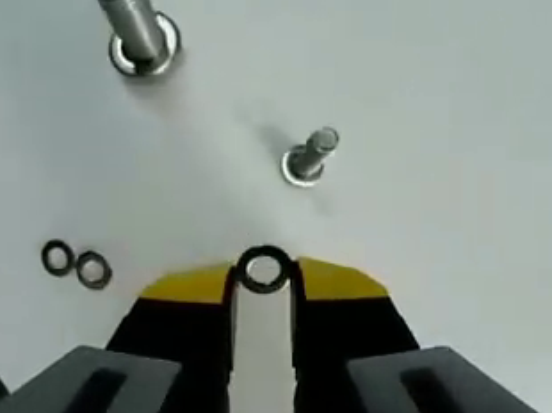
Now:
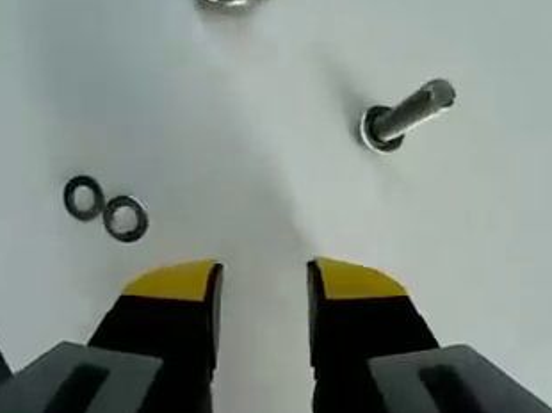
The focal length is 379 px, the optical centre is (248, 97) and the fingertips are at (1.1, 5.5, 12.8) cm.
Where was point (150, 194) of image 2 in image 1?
[110, 245]
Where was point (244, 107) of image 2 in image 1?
[177, 162]
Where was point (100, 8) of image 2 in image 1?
[45, 91]
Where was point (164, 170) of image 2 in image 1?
[119, 224]
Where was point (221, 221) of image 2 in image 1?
[173, 261]
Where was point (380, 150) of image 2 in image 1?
[304, 183]
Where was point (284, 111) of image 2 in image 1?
[212, 161]
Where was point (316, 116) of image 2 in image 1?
[243, 161]
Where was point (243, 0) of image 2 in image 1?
[161, 69]
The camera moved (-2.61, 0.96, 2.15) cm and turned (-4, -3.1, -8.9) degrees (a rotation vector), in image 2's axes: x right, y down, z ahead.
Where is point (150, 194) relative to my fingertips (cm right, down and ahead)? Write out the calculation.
In image 1: (110, 245)
Lens distortion: too large to triangulate
Estimated depth ~ 14.7 cm
Right of the camera ~ -4.0 cm
Down from the camera ~ 3.9 cm
Offset = (right, down, depth) - fingertips = (-4.0, 3.9, 14.7) - (1.1, 5.5, 12.8) = (-5.1, -1.6, 1.9) cm
Between the fingers? no
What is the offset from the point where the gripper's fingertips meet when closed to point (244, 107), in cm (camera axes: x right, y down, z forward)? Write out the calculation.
In image 1: (177, 162)
Lens distortion: small
Corrected for the turn = (177, 162) rotated by (4, 3.1, 8.9) degrees = (191, 125)
Parallax in x = 191 - 244 = -53 px
Pixels from centre = 191 - 248 = -57 px
Depth = (focal length * move right - pixels from centre * move ahead) / parallax = (379 * (-2.61) - (-57) * 2.15) / (-53) = (-989.19 - (-122.55)) / (-53) = -866.64 / (-53) = 16.4 cm
Right of the camera = (x - centre x) * depth / focal length = (244 - 248) * 16.4 / 379 = -0.2 cm
Down from the camera = (y - centre y) * depth / focal length = (107 - 97) * 16.4 / 379 = 0.4 cm
Offset = (right, down, depth) - fingertips = (-0.2, 0.4, 16.4) - (1.1, 5.5, 12.8) = (-1.3, -5.1, 3.6) cm
Between the fingers? no
